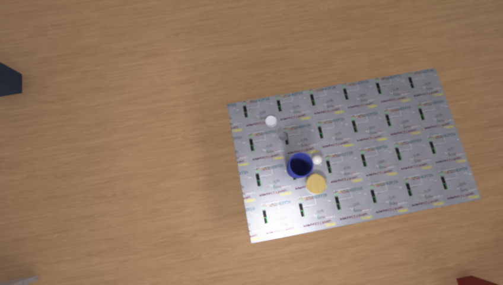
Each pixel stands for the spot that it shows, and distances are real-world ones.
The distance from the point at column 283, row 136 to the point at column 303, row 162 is 148 mm.
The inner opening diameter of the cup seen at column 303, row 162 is 86 mm.
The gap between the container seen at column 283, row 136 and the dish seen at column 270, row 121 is 40 mm.
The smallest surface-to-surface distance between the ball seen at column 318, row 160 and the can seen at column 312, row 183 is 41 mm.
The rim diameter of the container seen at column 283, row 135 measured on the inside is 42 mm.
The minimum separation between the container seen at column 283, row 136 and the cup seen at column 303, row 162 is 87 mm.
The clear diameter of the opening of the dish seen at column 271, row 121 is 47 mm.
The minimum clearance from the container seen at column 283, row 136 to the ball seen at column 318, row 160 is 133 mm.
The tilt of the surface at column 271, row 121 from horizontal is 1 degree.
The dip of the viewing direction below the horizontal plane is 78 degrees.
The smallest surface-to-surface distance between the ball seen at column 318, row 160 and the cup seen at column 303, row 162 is 35 mm.
